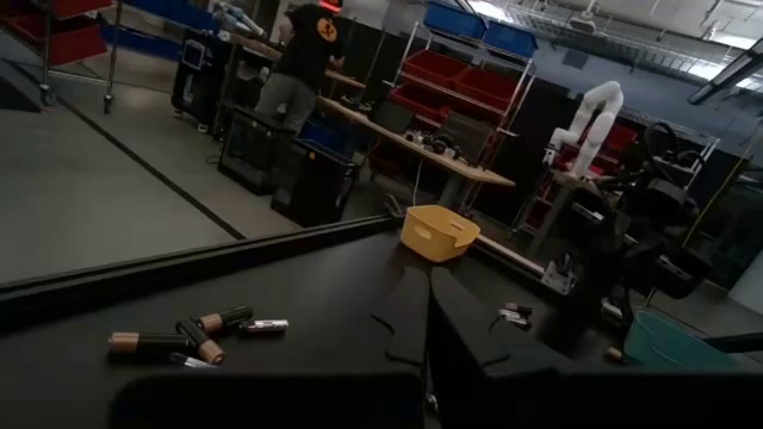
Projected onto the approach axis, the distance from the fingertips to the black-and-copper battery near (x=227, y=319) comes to 7 inches.
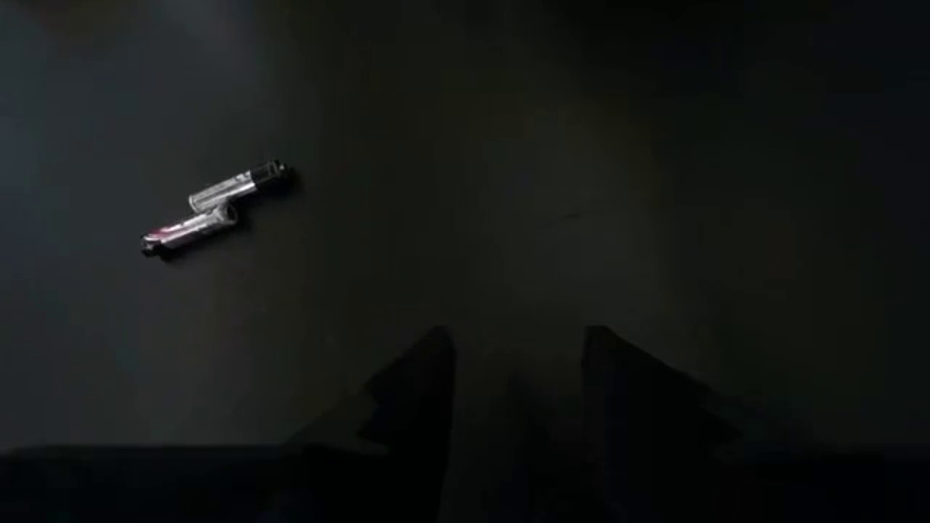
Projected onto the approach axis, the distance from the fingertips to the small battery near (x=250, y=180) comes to 4 inches.
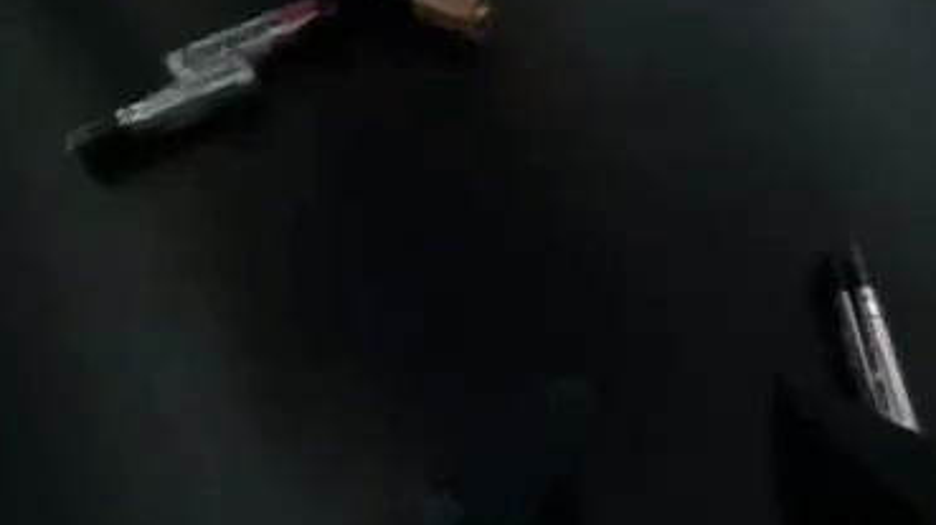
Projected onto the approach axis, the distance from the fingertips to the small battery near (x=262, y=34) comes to 5 inches.
